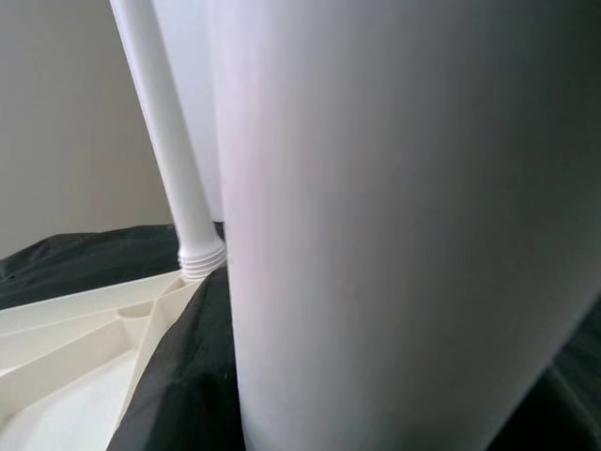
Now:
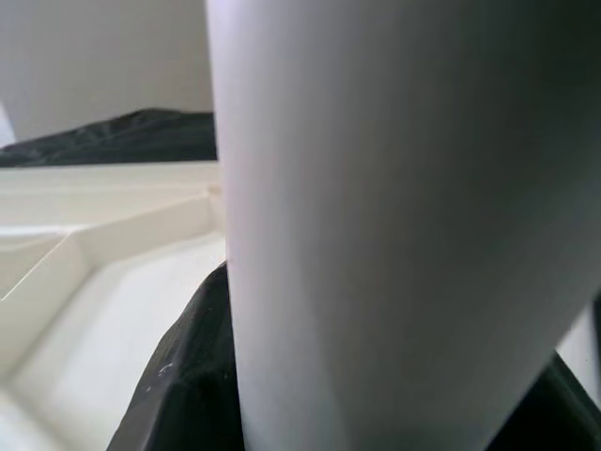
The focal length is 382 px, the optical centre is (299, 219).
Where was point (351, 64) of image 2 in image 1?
out of view
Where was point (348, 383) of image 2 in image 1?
out of view
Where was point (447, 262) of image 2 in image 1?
out of view
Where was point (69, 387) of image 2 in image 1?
out of view
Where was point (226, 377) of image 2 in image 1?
on the gripper
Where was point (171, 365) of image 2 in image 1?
on the gripper
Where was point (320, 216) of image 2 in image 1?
out of view
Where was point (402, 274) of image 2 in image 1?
out of view
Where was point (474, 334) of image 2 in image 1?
out of view
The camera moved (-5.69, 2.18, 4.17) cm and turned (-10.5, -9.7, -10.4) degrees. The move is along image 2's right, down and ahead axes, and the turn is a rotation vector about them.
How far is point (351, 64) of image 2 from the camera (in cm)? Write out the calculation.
Same point in image 1: out of view, so can't triangulate
Depth by eye ≈ 4.1 cm
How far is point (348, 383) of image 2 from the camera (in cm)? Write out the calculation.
Same point in image 1: out of view, so can't triangulate
Depth by eye ≈ 5.8 cm
